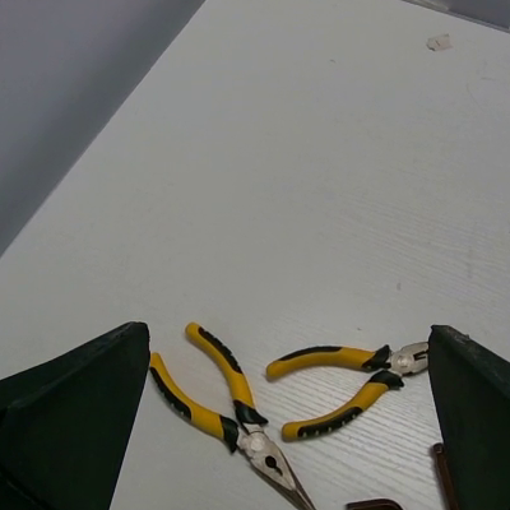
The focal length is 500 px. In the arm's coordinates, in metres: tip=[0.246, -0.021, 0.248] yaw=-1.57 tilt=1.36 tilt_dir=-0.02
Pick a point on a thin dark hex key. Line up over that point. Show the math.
Thin dark hex key: pixel (366, 506)
Going straight down, the gripper lands at: (275, 448)
Error right in the picture ≈ 0.064 m
Error up in the picture ≈ -0.037 m
Picture right, in the arm's axes = (cos(yaw), sin(yaw)) = (cos(-1.57), sin(-1.57)) = (0.001, -1.000)
Picture up, in the arm's axes = (-sin(yaw), cos(yaw)) = (1.000, 0.001)
Move = error right * picture right + error up * picture up = 0.064 * (0.001, -1.000) + (-0.037) * (1.000, 0.001) = (-0.037, -0.064) m
Target = tip + move = (0.246, -0.021) + (-0.037, -0.064) = (0.209, -0.085) m
Distance to move = sqrt((-0.037)^2 + (-0.064)^2) = 0.074 m
Lined up already (within 0.02 m)? 0.074 >= 0.02, so no
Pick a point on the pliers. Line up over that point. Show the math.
Pliers: pixel (244, 434)
Going straight down, the gripper lands at: (275, 448)
Error right in the picture ≈ -0.023 m
Error up in the picture ≈ 0.010 m
Picture right, in the arm's axes = (cos(yaw), sin(yaw)) = (cos(-1.57), sin(-1.57)) = (0.001, -1.000)
Picture up, in the arm's axes = (-sin(yaw), cos(yaw)) = (1.000, 0.001)
Move = error right * picture right + error up * picture up = -0.023 * (0.001, -1.000) + 0.010 * (1.000, 0.001) = (0.010, 0.023) m
Target = tip + move = (0.246, -0.021) + (0.010, 0.023) = (0.256, 0.002) m
Distance to move = sqrt(0.010^2 + 0.023^2) = 0.025 m
Lined up already (within 0.02 m)? 0.025 >= 0.02, so no
